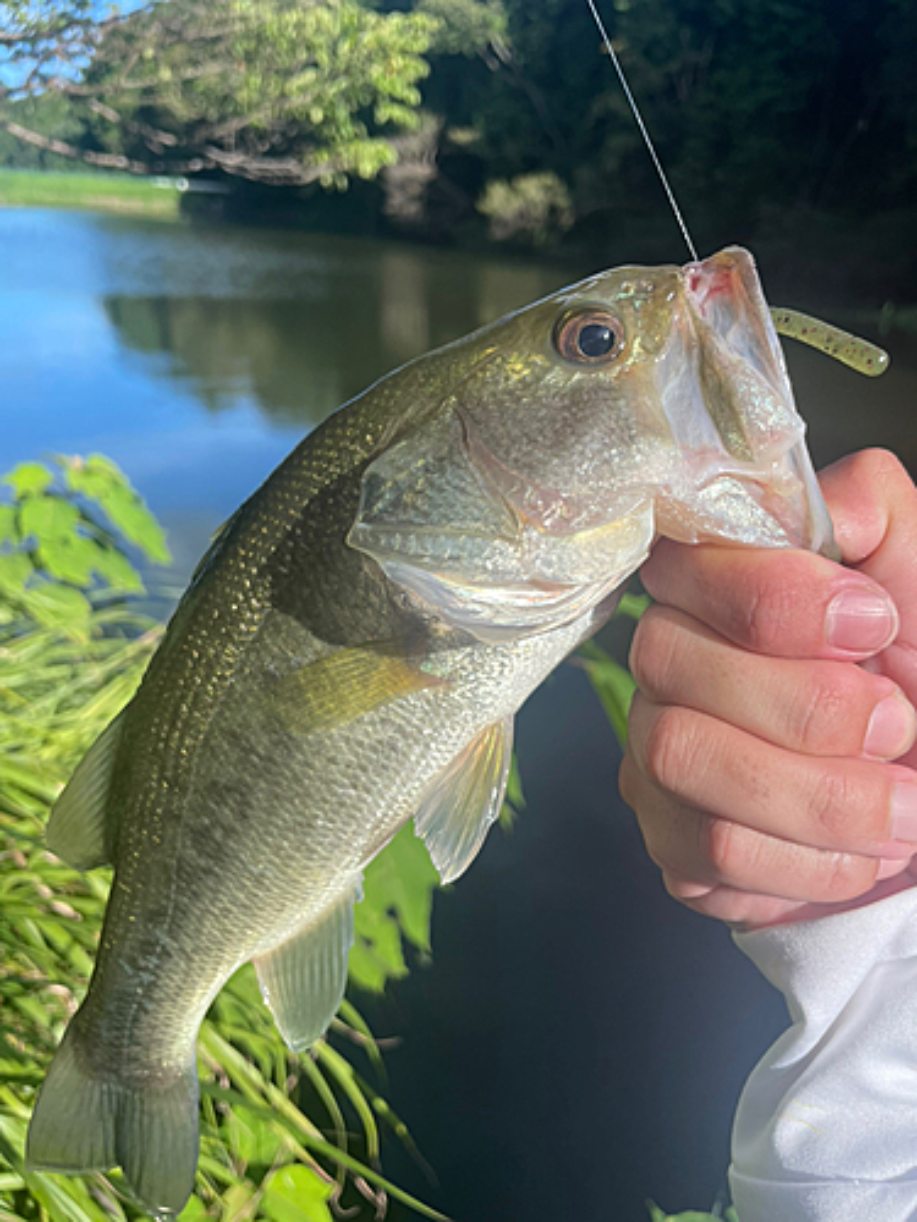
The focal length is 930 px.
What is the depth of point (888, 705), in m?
0.239
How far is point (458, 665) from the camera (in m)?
0.243
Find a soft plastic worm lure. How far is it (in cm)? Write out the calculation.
Location: (832, 340)
Edges: (771, 314), (886, 367)
Apparent span = √((886 − 771)² + (367 − 314)²) = 127 px
Real span ≈ 2.7 cm
Distance = focal length × real span ÷ apparent span = 930 × 2.7 ÷ 127 = 19.8 cm
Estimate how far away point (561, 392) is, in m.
0.229
